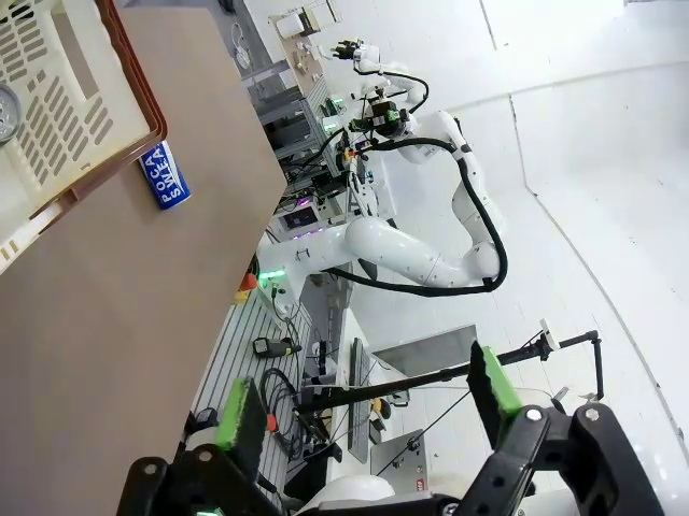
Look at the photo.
Looking through the camera, the point at (552, 180) is about 4.4 metres away.
The camera depth at the point at (278, 168) is 1.1 metres.
A string stretched from the point at (33, 257) to the point at (515, 468) would measure 0.5 metres.
The point at (533, 68) sits 3.7 metres from the camera.
In the comparison between the point at (515, 468) and the point at (526, 328), the closer to the camera is the point at (515, 468).
Measured from the camera, the point at (365, 435) sits behind the point at (33, 257) by 0.9 metres.
The point at (552, 180) and the point at (526, 328) are 2.4 metres apart.
